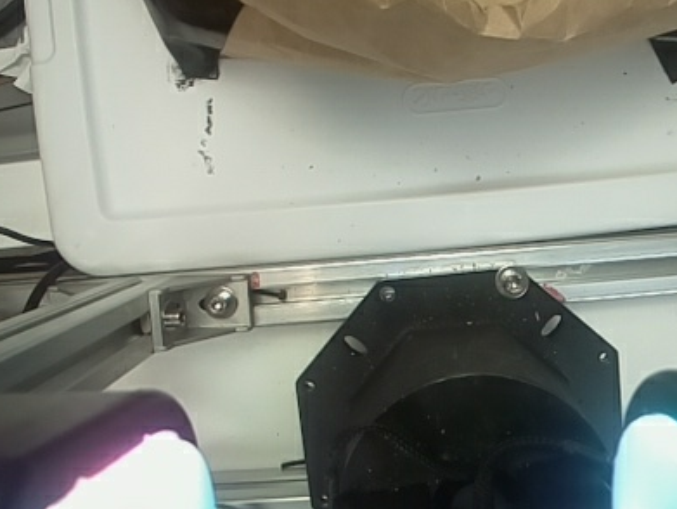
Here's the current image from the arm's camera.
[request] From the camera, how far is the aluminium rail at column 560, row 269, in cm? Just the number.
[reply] 27.1
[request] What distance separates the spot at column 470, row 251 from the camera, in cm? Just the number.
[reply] 27.5
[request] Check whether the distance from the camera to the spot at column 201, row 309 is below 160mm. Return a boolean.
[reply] False
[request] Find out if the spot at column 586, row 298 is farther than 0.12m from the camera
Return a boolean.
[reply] True
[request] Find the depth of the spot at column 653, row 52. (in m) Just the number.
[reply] 0.256
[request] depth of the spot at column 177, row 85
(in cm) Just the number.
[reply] 28.4
